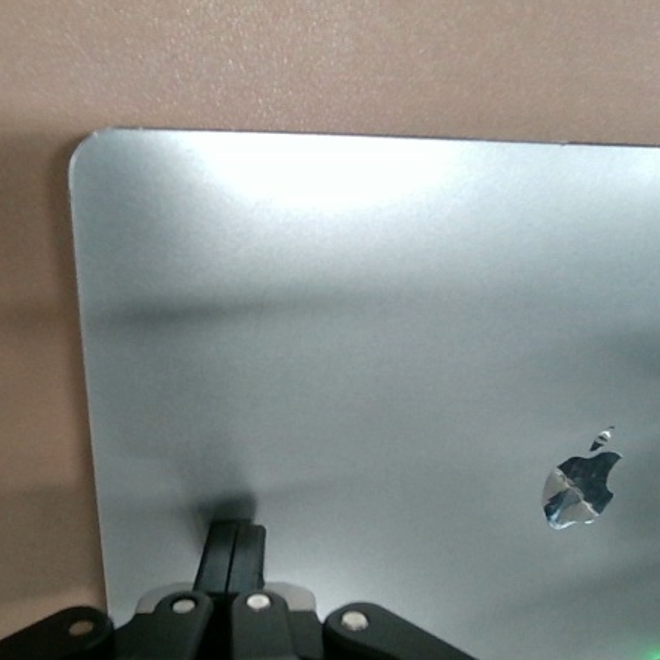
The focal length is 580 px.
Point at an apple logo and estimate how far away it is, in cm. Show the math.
Location: (581, 490)
Opposite edges: (546, 516), (619, 459)
Size in pixels = sqrt((619 - 546)^2 + (516 - 459)^2) = 93 px
Actual size ≈ 3.3 cm
Distance = focal length * actual size / size in pixels = 580 * 3.3 / 93 = 20.6 cm
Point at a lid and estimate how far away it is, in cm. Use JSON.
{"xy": [390, 317], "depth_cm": 15.6}
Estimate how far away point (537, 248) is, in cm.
16.3
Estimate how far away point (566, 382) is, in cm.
18.3
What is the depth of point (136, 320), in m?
0.14
